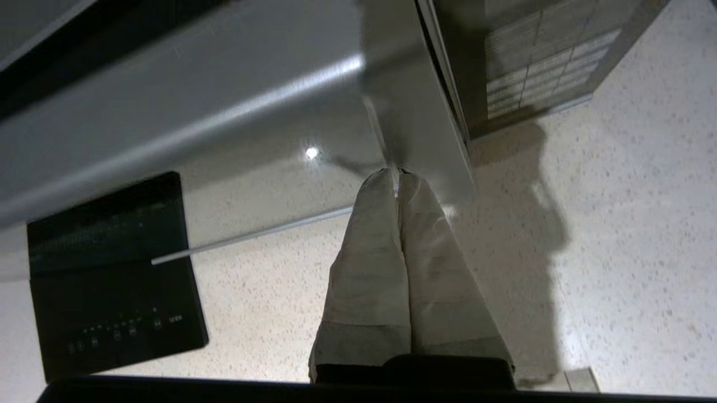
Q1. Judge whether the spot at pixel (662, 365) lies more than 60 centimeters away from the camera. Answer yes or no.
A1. No.

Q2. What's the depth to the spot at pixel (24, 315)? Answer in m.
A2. 0.608 meters.

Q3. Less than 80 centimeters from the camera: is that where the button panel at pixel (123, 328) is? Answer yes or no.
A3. Yes.

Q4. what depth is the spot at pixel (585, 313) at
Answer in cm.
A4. 30.6 centimeters.

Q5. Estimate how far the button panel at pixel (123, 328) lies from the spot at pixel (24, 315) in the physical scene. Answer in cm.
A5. 25.5 centimeters.

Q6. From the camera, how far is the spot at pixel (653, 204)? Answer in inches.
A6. 11.4 inches.

